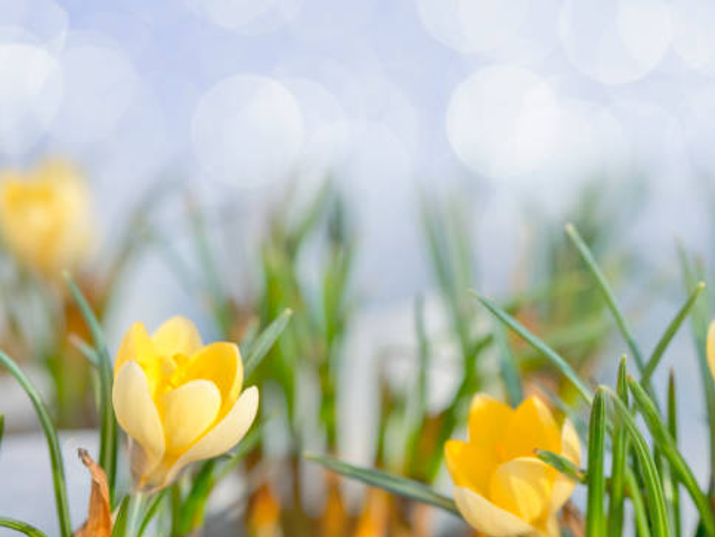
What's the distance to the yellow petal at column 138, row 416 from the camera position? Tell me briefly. Close to 277 millimetres.
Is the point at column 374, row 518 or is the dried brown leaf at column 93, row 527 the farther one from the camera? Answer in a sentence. My answer is the point at column 374, row 518.
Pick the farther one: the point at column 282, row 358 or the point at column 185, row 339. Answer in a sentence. The point at column 282, row 358 is the more distant one.
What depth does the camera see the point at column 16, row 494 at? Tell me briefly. Roughly 381 millimetres from the viewpoint.
